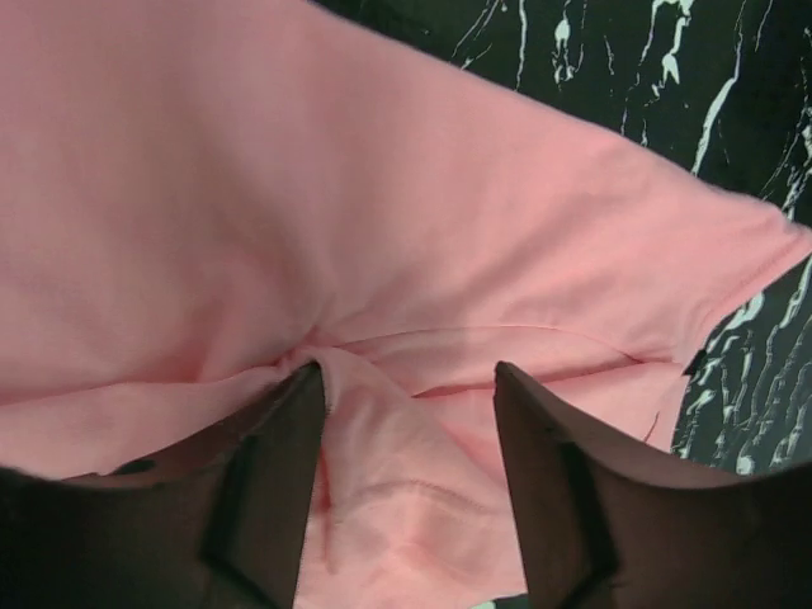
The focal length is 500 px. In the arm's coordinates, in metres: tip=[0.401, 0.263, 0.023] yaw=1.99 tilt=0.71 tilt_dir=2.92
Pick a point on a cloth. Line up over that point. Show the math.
Cloth: pixel (251, 189)
Spot straight below the gripper: (388, 360)
Gap right in the picture ≈ -0.038 m
Gap up in the picture ≈ 0.055 m
Picture right, in the arm's axes = (cos(yaw), sin(yaw)) = (cos(1.99), sin(1.99)) = (-0.407, 0.913)
Picture up, in the arm's axes = (-sin(yaw), cos(yaw)) = (-0.913, -0.407)
Move = gap right × picture right + gap up × picture up = -0.038 × (-0.407, 0.913) + 0.055 × (-0.913, -0.407) = (-0.035, -0.057) m
New position = tip + move = (0.401, 0.263) + (-0.035, -0.057) = (0.366, 0.206) m
Length of the move = √((-0.035)² + (-0.057)²) = 0.067 m
Already lined up (within 0.02 m)? 0.067 ≥ 0.02, so no
